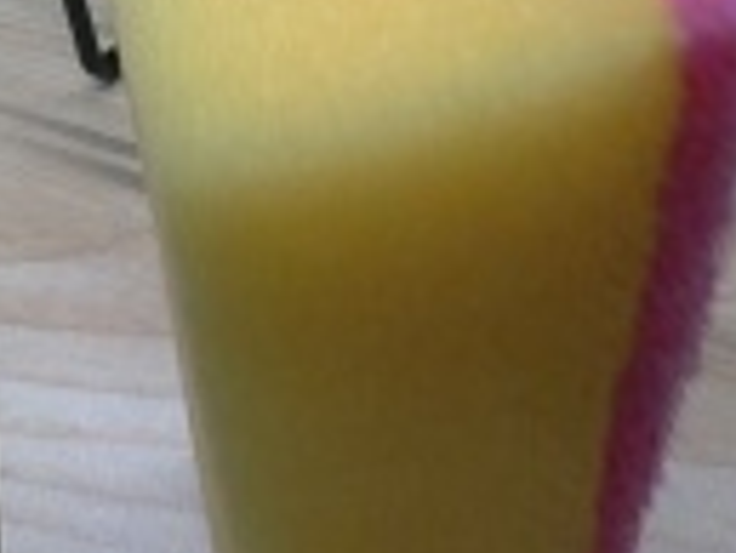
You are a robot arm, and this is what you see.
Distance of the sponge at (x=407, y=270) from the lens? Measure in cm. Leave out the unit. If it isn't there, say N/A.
6.1
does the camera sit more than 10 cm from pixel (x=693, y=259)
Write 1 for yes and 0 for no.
0
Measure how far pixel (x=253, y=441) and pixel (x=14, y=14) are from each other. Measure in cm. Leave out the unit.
21.0
